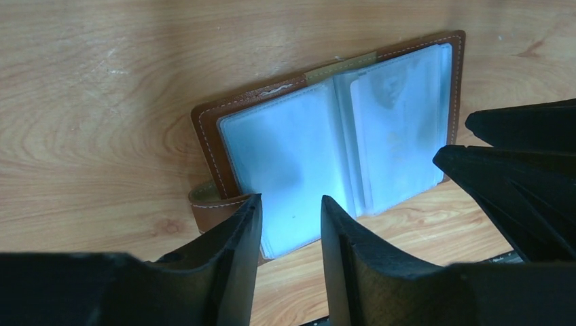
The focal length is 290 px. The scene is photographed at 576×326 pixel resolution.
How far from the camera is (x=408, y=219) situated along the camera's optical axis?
0.744 feet

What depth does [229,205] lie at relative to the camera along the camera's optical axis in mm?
145

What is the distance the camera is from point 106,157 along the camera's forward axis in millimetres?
130

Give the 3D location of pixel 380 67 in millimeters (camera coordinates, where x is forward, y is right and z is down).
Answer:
(151, 45, -51)

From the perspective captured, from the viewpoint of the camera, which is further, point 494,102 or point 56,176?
point 494,102

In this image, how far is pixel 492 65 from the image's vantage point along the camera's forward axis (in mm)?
193

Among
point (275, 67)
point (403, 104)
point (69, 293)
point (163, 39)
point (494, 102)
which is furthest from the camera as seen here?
point (494, 102)

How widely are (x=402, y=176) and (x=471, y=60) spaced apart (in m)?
0.09

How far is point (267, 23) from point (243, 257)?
101 millimetres

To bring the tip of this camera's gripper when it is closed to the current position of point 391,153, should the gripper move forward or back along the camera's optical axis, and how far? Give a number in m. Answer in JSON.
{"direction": "forward", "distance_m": 0.028}

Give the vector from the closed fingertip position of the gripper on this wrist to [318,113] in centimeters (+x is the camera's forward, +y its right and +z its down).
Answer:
(0.1, 1.4, -4.4)

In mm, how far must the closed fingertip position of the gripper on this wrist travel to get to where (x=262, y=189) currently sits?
17

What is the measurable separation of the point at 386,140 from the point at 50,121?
162 millimetres

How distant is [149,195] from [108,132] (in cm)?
3.5

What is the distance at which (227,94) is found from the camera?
13.8cm

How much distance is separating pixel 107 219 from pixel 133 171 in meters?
0.03

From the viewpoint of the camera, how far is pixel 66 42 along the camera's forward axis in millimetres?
108

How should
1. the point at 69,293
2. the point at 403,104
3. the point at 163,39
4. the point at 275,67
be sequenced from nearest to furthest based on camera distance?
the point at 69,293 → the point at 163,39 → the point at 275,67 → the point at 403,104

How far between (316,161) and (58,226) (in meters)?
0.13

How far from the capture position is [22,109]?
11.2cm

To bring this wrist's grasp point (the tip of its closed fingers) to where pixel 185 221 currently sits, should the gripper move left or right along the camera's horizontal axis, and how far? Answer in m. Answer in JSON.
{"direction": "left", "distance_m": 0.056}

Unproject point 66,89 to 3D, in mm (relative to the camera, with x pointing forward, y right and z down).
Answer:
(114, -90, -30)

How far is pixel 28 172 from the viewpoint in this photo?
0.12 m

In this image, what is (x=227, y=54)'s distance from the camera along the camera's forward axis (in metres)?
0.13

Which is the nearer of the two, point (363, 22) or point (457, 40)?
point (363, 22)

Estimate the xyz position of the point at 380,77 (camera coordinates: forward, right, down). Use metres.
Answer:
(0.153, 0.045, -0.046)

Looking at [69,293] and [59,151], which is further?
[59,151]
